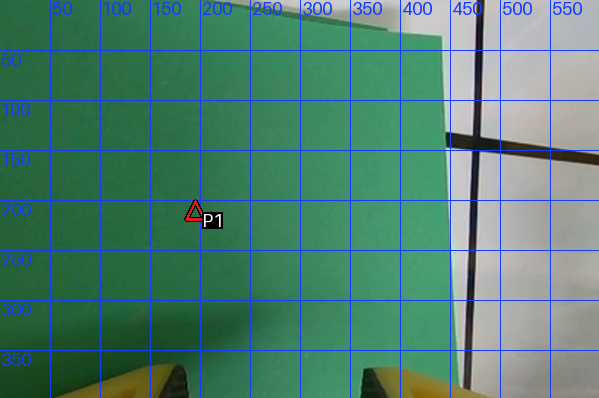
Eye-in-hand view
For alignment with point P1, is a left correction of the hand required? yes
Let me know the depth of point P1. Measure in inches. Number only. 3.8
